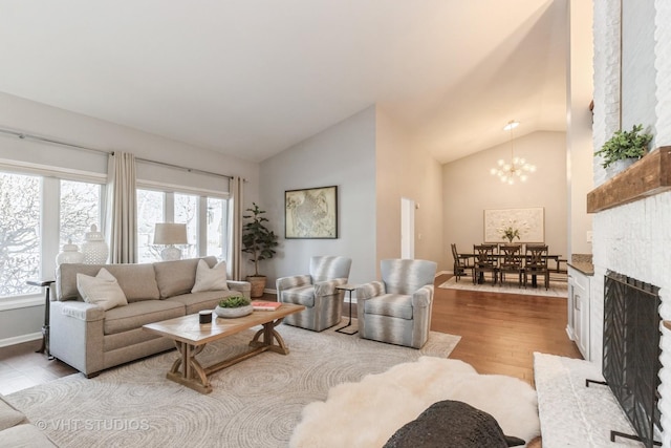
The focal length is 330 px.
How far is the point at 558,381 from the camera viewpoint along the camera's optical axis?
2.07 metres

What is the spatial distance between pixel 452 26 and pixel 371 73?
112 centimetres

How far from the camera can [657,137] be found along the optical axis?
1.41 metres

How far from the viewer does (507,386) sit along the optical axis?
2480mm

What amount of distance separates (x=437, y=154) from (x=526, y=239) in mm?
3362

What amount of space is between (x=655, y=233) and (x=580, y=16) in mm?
3661

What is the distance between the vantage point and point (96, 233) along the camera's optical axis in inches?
152

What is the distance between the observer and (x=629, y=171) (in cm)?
151

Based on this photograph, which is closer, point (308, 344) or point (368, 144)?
point (308, 344)

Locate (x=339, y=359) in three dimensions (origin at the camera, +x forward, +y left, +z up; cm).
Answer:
(309, -3, -128)

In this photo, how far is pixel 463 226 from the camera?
388 inches

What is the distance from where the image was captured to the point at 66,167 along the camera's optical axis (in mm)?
3904

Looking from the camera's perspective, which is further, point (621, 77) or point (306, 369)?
point (306, 369)

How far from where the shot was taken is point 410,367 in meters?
2.82

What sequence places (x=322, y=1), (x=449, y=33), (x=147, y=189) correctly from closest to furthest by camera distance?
1. (x=322, y=1)
2. (x=449, y=33)
3. (x=147, y=189)

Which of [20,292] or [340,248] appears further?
[340,248]

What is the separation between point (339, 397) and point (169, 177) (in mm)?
4241

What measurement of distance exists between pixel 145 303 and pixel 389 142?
15.0 ft

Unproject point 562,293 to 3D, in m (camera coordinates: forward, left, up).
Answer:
(6.30, -4.39, -1.34)

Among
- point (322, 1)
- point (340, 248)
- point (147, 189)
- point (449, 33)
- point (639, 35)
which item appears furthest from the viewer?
point (340, 248)

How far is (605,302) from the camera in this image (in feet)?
6.86

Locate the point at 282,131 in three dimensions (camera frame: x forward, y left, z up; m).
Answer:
(5.64, 0.92, 1.60)

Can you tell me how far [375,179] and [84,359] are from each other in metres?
4.30
